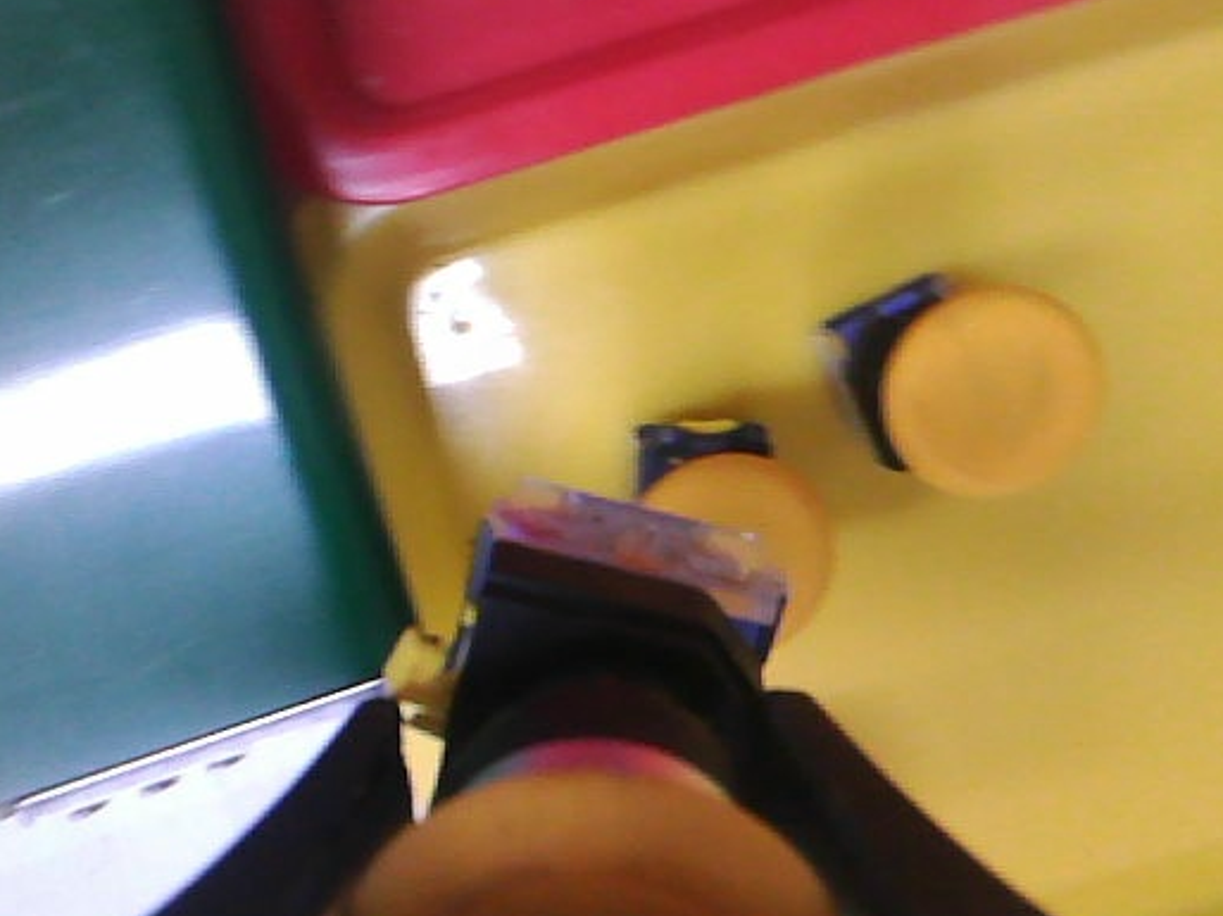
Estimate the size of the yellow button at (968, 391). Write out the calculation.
Actual size ≈ 3.8 cm
Edges: (881, 391), (1102, 391)
Apparent size = 1102 - 881 = 221 px
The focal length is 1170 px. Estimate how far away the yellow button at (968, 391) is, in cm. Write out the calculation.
Distance from the camera = focal length · actual size / apparent size = 1170 · 3.8 / 221 = 20.1 cm
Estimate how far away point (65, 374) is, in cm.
21.3
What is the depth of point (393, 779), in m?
0.097
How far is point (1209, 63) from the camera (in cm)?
27.3
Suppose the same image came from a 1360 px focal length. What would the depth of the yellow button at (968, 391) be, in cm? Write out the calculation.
Distance from the camera = focal length · actual size / apparent size = 1360 · 3.8 / 221 = 23.4 cm
